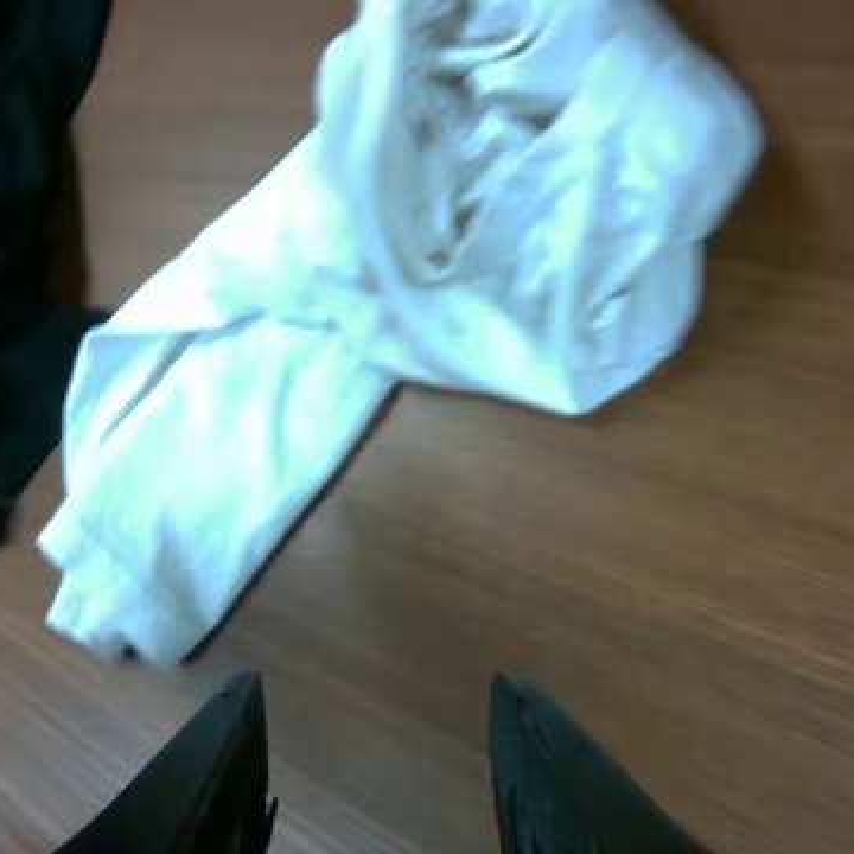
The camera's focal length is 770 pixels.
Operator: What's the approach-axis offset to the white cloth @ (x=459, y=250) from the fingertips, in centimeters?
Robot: About 23.7 centimeters along the axis.
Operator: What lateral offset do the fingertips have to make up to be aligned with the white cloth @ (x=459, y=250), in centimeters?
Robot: Estimate: 2.4 centimeters right.
